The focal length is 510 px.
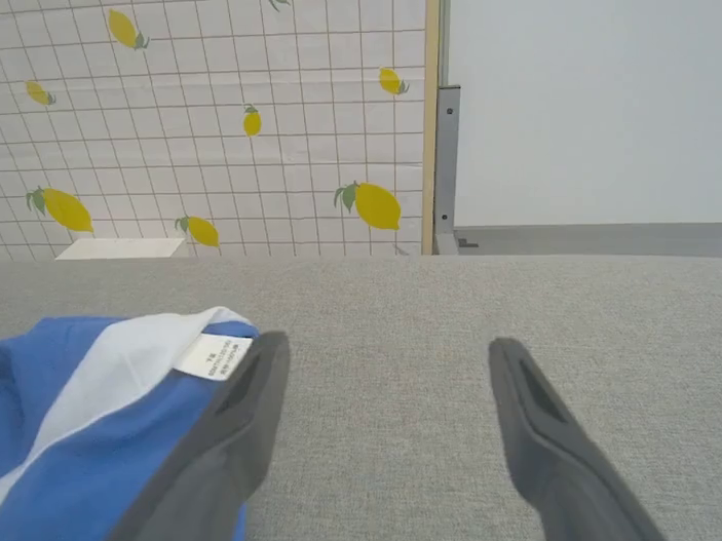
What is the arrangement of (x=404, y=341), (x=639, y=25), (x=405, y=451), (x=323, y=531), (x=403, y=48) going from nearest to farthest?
1. (x=323, y=531)
2. (x=405, y=451)
3. (x=404, y=341)
4. (x=403, y=48)
5. (x=639, y=25)

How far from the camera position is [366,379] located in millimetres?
287

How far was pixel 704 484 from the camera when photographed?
0.217 m

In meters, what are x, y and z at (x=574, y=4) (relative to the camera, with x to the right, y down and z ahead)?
(0.366, -0.454, 0.882)

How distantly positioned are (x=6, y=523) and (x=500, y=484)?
190 mm

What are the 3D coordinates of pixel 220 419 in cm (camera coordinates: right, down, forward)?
(-2.4, 2.5, 8.5)

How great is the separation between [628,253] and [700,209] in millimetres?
162

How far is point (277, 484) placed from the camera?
0.753 feet

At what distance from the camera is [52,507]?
0.164 meters

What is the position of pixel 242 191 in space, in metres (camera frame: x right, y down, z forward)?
(-0.212, -0.142, 0.933)

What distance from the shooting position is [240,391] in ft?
0.305

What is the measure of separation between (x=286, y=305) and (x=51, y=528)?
8.59 inches

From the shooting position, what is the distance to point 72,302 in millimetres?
382

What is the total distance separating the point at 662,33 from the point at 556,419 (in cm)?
104.3

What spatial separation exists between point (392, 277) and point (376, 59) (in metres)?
0.528

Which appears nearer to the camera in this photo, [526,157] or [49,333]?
[49,333]

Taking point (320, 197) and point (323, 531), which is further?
point (320, 197)

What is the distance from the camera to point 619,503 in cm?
6.6

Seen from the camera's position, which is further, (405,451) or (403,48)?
(403,48)

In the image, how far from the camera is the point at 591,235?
1095 millimetres

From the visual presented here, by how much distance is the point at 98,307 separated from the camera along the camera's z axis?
14.74 inches

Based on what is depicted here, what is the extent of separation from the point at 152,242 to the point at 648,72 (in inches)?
38.15

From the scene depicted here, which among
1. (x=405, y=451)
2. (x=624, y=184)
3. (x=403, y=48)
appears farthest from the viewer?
(x=624, y=184)
